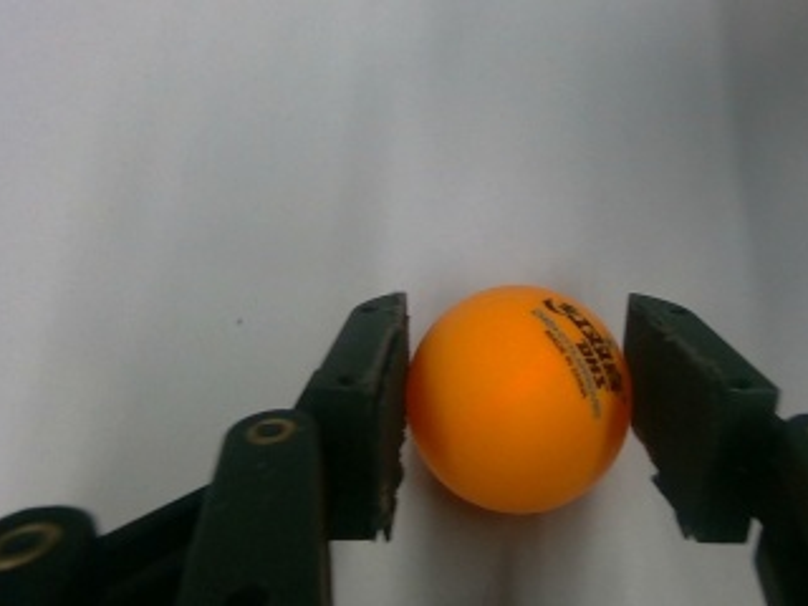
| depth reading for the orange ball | 0.075 metres |
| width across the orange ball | 0.034 metres |
